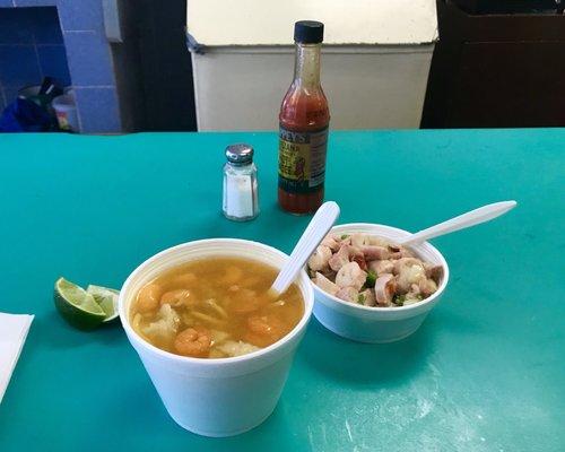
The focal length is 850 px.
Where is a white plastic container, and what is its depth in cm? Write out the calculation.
Position in the image: (216, 379)
Edges: (193, 243), (232, 433)
Apparent size = √((232 - 193)² + (433 - 243)²) = 194 px
Physical size ≈ 12.2 cm
Depth = focal length · physical size / apparent size = 850 · 12.2 / 194 = 53.5 cm
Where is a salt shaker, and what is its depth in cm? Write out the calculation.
Position in the image: (240, 183)
Edges: (238, 144), (241, 220)
Apparent size = √((241 - 238)² + (220 - 144)²) = 76 px
Physical size ≈ 6.9 cm
Depth = focal length · physical size / apparent size = 850 · 6.9 / 76 = 77.2 cm
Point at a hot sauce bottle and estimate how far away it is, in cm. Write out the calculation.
Position in the image: (303, 127)
Edges: (298, 213), (310, 20)
Apparent size = √((310 - 298)² + (213 - 20)²) = 193 px
Physical size ≈ 16.7 cm
Depth = focal length · physical size / apparent size = 850 · 16.7 / 193 = 73.5 cm
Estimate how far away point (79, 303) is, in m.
0.64
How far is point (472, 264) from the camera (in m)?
0.71
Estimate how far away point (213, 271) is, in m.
0.61
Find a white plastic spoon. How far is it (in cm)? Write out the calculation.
Position in the image: (461, 222)
Edges: (399, 243), (515, 202)
Apparent size = √((515 - 399)² + (243 - 202)²) = 123 px
Physical size ≈ 9.7 cm
Depth = focal length · physical size / apparent size = 850 · 9.7 / 123 = 67.0 cm
